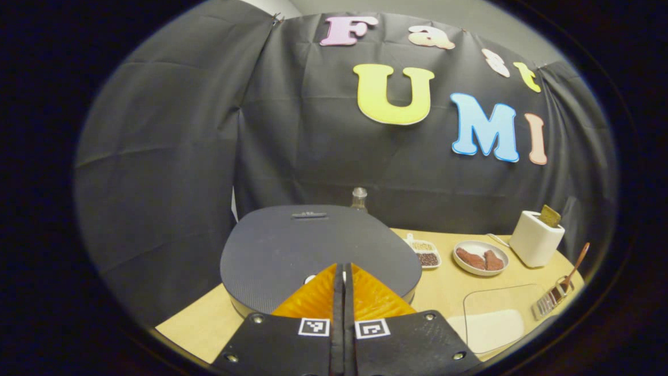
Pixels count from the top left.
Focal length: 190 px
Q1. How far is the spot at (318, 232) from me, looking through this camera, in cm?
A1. 22.3

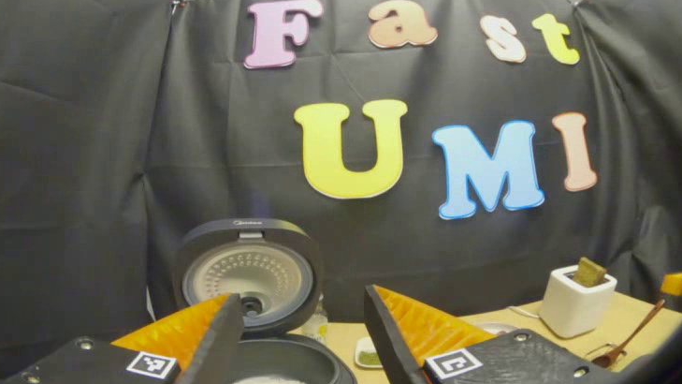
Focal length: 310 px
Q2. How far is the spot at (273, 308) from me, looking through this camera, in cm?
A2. 50.0

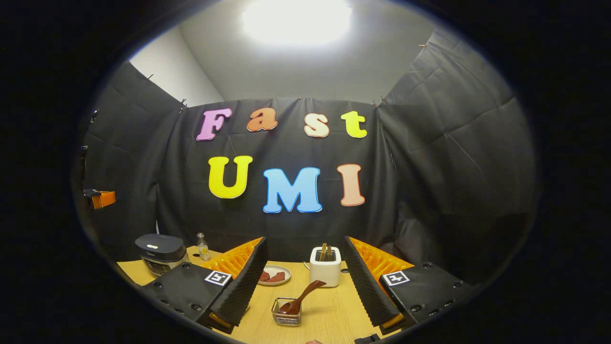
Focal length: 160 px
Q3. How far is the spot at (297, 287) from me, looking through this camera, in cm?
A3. 47.1

